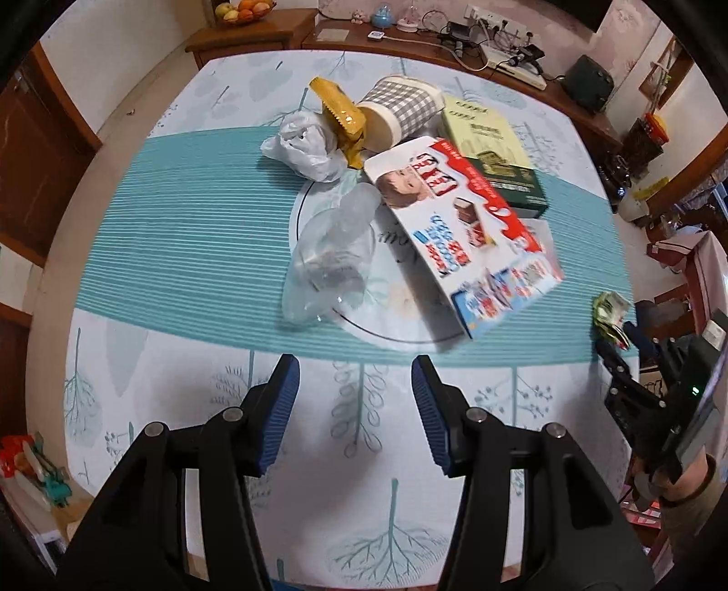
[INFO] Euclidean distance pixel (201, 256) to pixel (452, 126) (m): 0.265
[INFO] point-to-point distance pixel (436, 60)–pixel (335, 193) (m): 1.145
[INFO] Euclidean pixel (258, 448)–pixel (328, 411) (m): 0.121
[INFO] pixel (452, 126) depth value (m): 0.235
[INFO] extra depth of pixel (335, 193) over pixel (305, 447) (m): 0.060
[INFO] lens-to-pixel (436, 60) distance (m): 0.866
